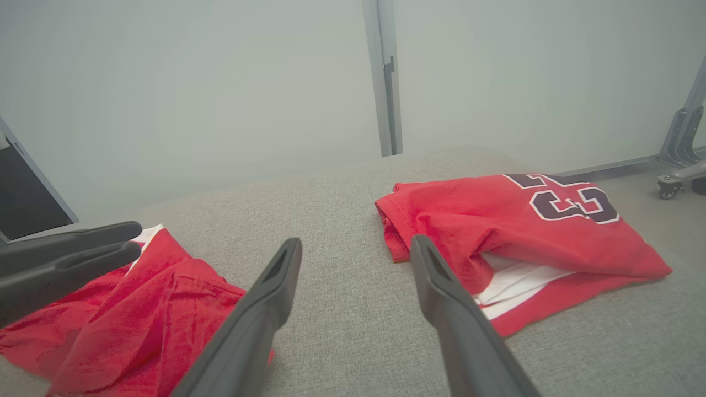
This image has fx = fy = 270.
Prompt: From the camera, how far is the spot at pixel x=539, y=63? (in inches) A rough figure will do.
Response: Around 28 in.

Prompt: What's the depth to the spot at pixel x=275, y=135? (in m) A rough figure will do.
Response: Around 0.74 m.

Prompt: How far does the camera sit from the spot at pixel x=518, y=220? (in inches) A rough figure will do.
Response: Around 9 in.

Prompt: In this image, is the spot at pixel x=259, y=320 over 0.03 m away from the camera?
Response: Yes.

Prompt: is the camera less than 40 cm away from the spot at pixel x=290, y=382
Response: Yes.

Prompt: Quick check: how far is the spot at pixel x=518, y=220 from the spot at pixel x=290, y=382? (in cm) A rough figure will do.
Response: Around 23 cm.

